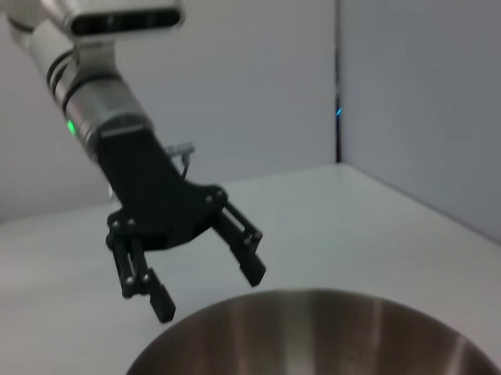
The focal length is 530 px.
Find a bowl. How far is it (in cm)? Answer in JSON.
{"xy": [363, 350], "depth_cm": 38.8}
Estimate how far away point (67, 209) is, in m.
0.870
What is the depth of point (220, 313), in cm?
40.1
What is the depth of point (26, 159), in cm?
82.8
